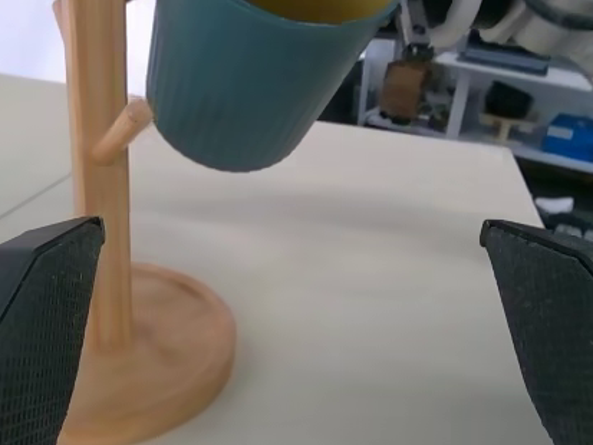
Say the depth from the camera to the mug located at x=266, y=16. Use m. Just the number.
0.158
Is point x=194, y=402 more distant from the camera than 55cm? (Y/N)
N.
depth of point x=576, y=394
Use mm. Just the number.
77
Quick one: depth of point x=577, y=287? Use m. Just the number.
0.079
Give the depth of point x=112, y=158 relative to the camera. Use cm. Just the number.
22.2
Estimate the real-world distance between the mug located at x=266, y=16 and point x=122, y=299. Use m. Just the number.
0.161
